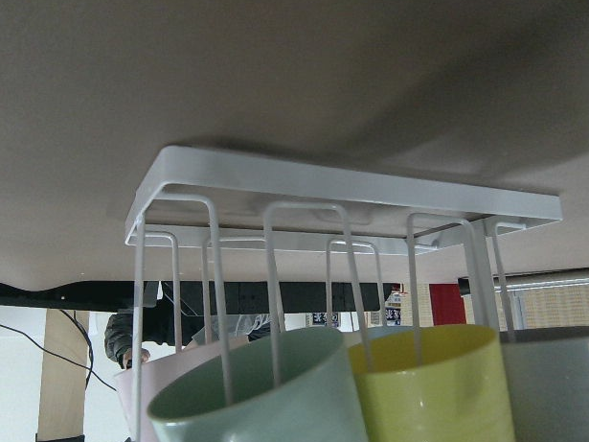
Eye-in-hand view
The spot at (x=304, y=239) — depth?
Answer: 323 mm.
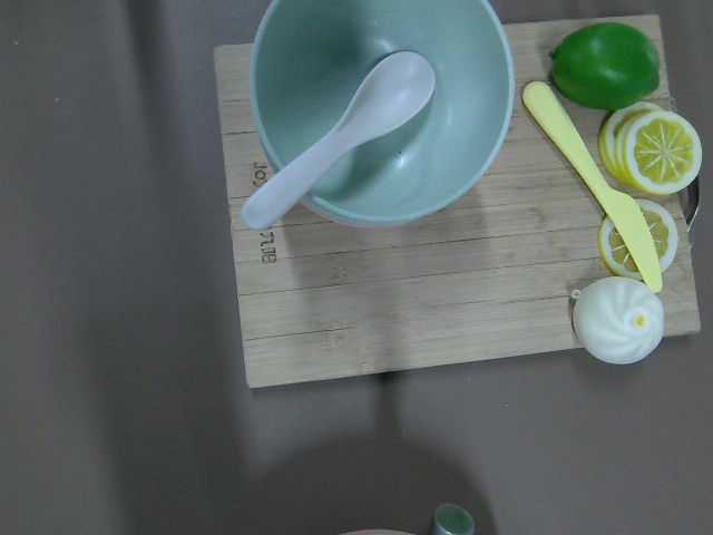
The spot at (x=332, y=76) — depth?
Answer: 301 mm.
